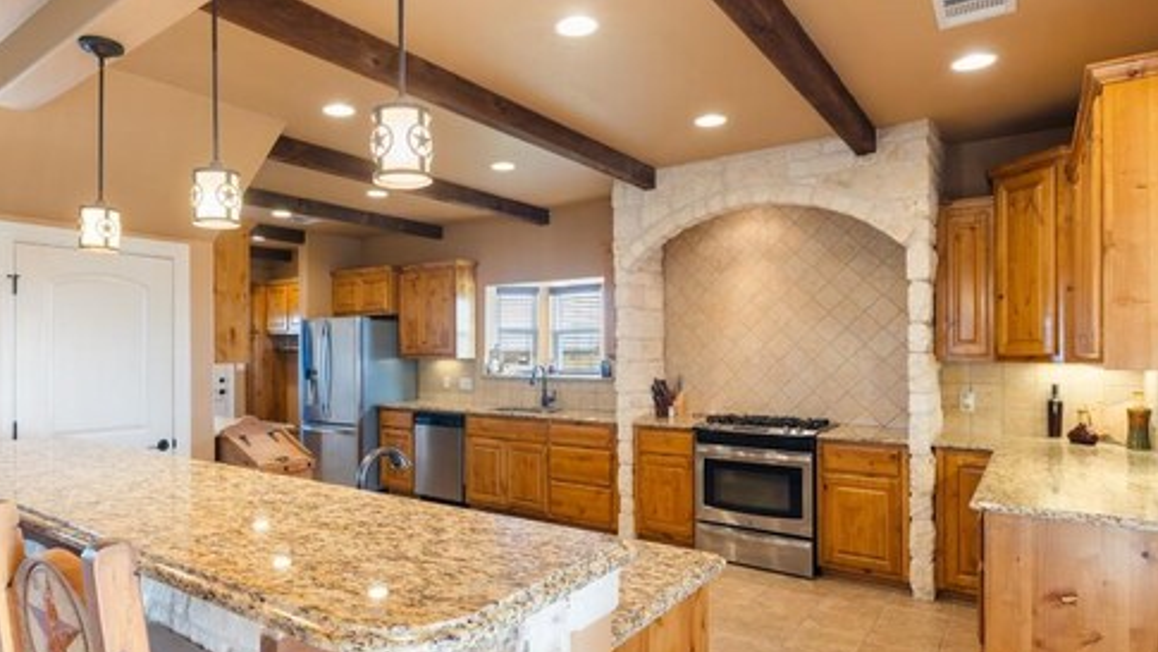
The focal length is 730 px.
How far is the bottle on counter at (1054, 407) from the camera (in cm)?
414.5
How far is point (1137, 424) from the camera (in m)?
3.59
